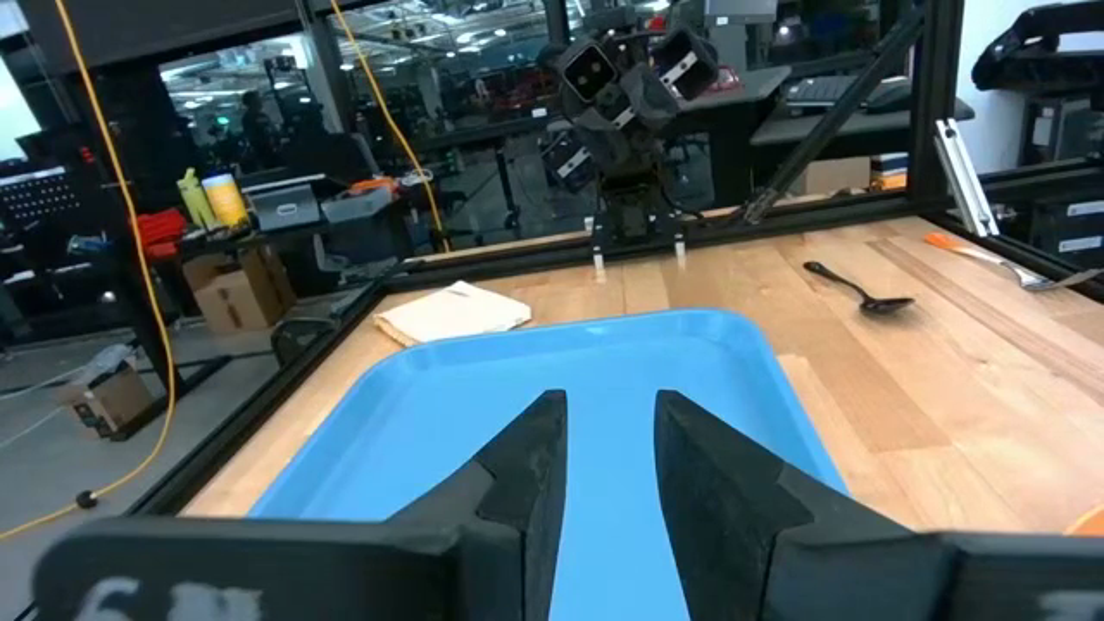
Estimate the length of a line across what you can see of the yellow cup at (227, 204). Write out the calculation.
Real size: about 16.8 cm
Edge pixels: (215, 176), (236, 224)
Size in pixels = sqrt((236 - 215)^2 + (224 - 176)^2) = 52 px
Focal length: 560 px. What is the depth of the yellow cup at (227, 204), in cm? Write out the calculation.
Depth = focal length * real size / size in pixels = 560 * 16.8 / 52 = 180.9 cm
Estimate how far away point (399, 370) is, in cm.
53.3
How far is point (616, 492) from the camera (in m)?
0.345
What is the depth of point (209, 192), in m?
1.904
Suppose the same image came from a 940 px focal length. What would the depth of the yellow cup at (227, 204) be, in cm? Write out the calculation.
Depth = focal length * real size / size in pixels = 940 * 16.8 / 52 = 303.7 cm
